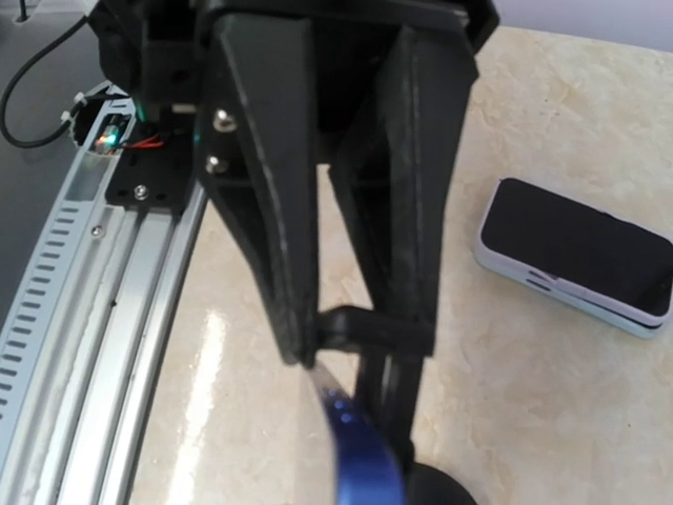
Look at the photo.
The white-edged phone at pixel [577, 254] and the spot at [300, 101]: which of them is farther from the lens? The white-edged phone at pixel [577, 254]
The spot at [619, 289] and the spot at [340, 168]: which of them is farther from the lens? The spot at [619, 289]
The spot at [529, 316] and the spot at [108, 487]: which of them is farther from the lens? The spot at [529, 316]
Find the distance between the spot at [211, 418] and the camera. ~13 inches
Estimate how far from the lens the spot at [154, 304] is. ~15 inches
